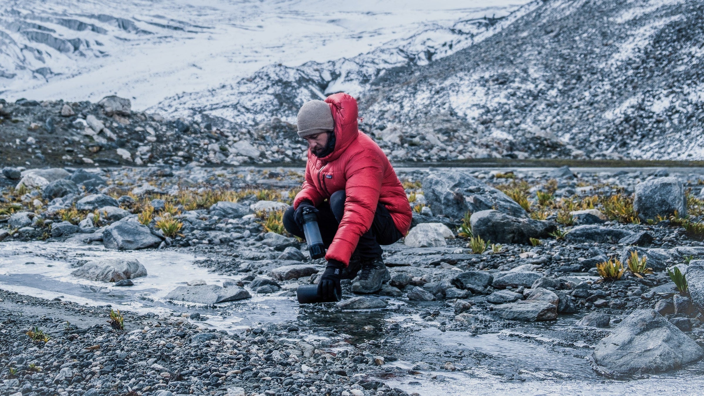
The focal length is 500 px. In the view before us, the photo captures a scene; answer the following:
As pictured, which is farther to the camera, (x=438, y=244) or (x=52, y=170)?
(x=52, y=170)

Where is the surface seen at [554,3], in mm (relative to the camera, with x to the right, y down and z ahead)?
(22204, -21399, 55312)

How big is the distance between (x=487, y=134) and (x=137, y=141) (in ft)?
72.9

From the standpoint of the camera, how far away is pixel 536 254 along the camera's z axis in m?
5.77

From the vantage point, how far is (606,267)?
452 centimetres

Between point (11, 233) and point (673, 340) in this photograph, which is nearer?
point (673, 340)

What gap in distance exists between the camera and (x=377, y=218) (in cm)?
446

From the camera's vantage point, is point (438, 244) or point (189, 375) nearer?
point (189, 375)

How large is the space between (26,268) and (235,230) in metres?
3.05

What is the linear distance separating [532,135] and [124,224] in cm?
2837

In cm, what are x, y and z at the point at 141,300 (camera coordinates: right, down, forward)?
(-182, 88, 436)

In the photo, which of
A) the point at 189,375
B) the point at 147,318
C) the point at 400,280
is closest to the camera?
the point at 189,375

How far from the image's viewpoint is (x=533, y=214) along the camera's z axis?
26.7 feet

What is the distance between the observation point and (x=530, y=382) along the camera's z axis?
271 cm

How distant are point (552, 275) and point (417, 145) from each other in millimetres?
23892

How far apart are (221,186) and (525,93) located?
1193 inches

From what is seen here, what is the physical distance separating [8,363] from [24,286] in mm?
2427

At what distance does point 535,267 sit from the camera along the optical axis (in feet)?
17.2

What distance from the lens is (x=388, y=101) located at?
4512cm

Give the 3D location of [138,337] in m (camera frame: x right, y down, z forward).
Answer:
(-1.31, 0.85, 3.09)

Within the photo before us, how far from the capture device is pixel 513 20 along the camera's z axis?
60531 mm

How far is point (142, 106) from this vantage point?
50.3 meters

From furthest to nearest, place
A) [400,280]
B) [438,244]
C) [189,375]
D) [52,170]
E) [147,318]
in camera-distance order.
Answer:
[52,170], [438,244], [400,280], [147,318], [189,375]
